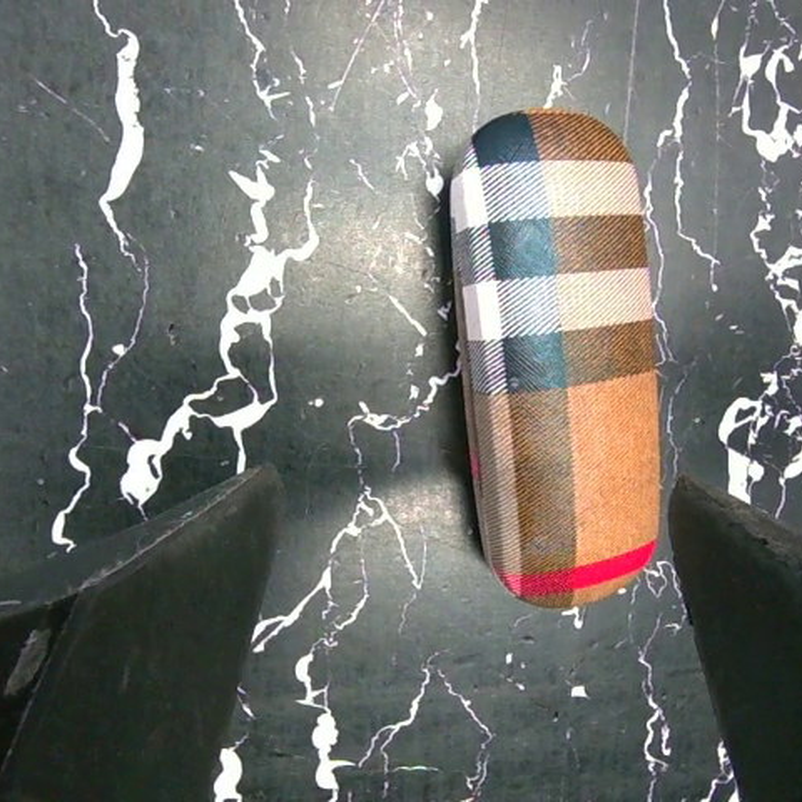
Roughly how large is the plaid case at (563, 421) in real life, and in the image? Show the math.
Physical span ~ 15.5 cm
Edges: (538, 110), (579, 603)
Span in pixels = sqrt((579 - 538)**2 + (603 - 110)**2) = 495 px
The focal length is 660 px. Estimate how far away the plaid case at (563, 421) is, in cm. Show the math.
Depth = focal length * physical span / span in pixels = 660 * 15.5 / 495 = 20.7 cm
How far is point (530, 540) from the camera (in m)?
0.204
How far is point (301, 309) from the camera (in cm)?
21.1
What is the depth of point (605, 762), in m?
0.264
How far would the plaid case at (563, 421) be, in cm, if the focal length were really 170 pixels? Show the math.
Depth = focal length * physical span / span in pixels = 170 * 15.5 / 495 = 5.3 cm
